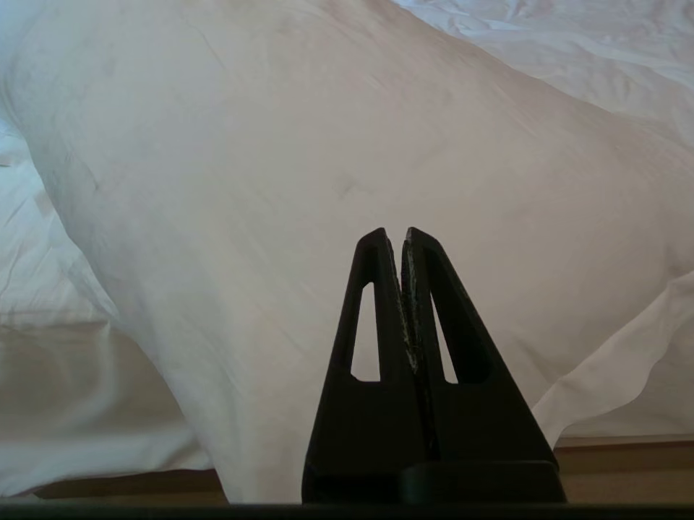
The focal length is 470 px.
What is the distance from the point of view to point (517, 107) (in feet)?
0.931

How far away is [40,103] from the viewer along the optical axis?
372 millimetres

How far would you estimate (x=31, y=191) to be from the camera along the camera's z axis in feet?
1.673

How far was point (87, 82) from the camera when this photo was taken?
1.136 feet

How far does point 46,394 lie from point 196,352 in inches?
13.37

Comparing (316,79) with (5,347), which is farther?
(5,347)

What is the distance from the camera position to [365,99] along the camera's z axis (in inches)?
11.14

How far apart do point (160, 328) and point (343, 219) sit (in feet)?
0.425

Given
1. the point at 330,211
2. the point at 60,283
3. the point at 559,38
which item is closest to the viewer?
the point at 330,211

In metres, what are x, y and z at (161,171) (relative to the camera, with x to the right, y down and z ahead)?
(-0.117, -0.056, 0.298)

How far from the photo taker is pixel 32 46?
1.287 feet

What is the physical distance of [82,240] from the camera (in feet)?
1.116

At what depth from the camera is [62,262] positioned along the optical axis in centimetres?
44.7

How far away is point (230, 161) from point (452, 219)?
137mm

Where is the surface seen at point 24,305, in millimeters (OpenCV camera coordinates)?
(-293, 42, 433)

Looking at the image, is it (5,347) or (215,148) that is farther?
(5,347)

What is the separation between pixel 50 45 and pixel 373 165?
302mm

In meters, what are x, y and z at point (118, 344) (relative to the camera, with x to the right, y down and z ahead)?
(-0.215, 0.079, 0.445)

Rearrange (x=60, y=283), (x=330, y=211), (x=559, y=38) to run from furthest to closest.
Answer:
(x=559, y=38) → (x=60, y=283) → (x=330, y=211)

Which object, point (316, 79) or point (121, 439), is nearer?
point (316, 79)

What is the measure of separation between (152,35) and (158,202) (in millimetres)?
138

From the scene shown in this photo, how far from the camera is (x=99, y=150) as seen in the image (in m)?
0.324

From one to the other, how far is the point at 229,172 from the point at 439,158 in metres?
0.125
